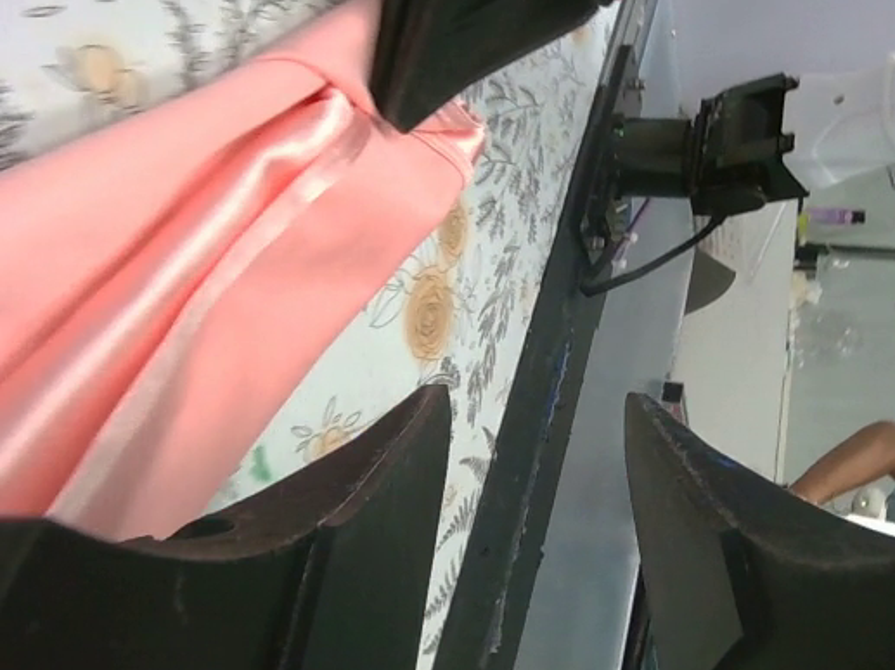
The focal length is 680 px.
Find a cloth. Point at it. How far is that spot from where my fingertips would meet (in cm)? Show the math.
Where the fingertips would meet: at (534, 403), depth ≈ 14.9 cm
Cloth: at (194, 246), depth ≈ 15.8 cm
Forward = object depth − fingertip depth = 15.8 − 14.9 = 0.9 cm
Right of the fingertips ≈ -8.0 cm
Down from the fingertips ≈ -3.5 cm
Distance = √(forward² + right² + down²) = √(0.9² + (-8.0)² + (-3.5)²) = 8.8 cm
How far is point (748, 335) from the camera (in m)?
2.688
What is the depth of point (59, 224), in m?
0.135
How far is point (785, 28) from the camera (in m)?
0.726
